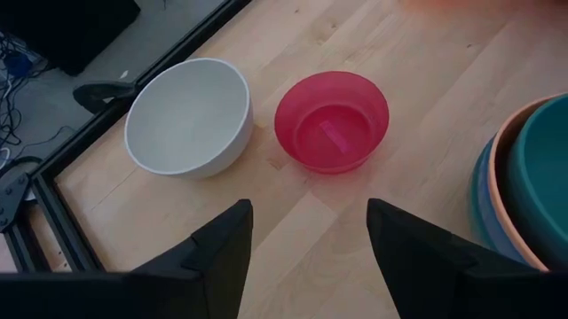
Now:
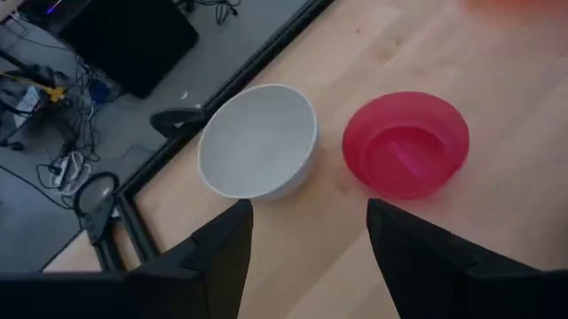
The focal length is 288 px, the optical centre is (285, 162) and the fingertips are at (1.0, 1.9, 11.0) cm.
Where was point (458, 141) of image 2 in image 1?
[380, 119]
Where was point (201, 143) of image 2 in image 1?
[128, 118]
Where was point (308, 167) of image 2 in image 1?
[241, 144]
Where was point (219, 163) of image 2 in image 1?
[148, 138]
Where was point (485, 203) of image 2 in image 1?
[402, 174]
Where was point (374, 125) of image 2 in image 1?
[308, 103]
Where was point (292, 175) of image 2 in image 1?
[221, 149]
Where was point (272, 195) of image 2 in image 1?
[202, 171]
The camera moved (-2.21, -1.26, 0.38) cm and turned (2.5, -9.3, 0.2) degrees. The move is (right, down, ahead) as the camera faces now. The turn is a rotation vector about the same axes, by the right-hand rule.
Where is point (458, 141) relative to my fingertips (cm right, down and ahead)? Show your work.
In image 1: (380, 119)
Lens distortion: small
With the camera's turn undone = (380, 119) rotated by (-2.5, 9.3, -0.2) degrees = (434, 129)
Shift in x = 434 − 458 = -24 px
Pixels from centre = 434 − 285 = 149 px
Depth = (focal length × move right − pixels from centre × move ahead) / shift = (288 × (-2.21) − 149 × 0.38) / (-24) = (-636.48 − 56.62) / (-24) = -693.1 / (-24) = 28.9 cm
Right of the camera = (x − centre x) × depth / focal length = (458 − 285) × 28.9 / 288 = 17.4 cm
Down from the camera = (y − centre y) × depth / focal length = (141 − 162) × 28.9 / 288 = -2.1 cm
From the fingertips = (right, down, depth) − fingertips = (17.4, -2.1, 28.9) − (1.0, 1.9, 11.0) = (16.4, -4.0, 17.9) cm
If I closed now, would that point be between the fingertips? no
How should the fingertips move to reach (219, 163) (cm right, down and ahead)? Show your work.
In image 1: (148, 138)
Lens distortion: small
With the camera's turn undone = (148, 138) rotated by (-2.5, 9.3, -0.2) degrees = (202, 152)
Shift in x = 202 − 219 = -17 px
Pixels from centre = 202 − 285 = -83 px
Depth = (focal length × move right − pixels from centre × move ahead) / shift = (288 × (-2.21) − (-83) × 0.38) / (-17) = (-636.48 − (-31.54)) / (-17) = -604.94 / (-17) = 35.6 cm
Right of the camera = (x − centre x) × depth / focal length = (219 − 285) × 35.6 / 288 = -8.2 cm
Down from the camera = (y − centre y) × depth / focal length = (163 − 162) × 35.6 / 288 = 0.1 cm
From the fingertips = (right, down, depth) − fingertips = (-8.2, 0.1, 35.6) − (1.0, 1.9, 11.0) = (-9.2, -1.8, 24.6) cm
If I closed now, would that point be between the fingertips? no
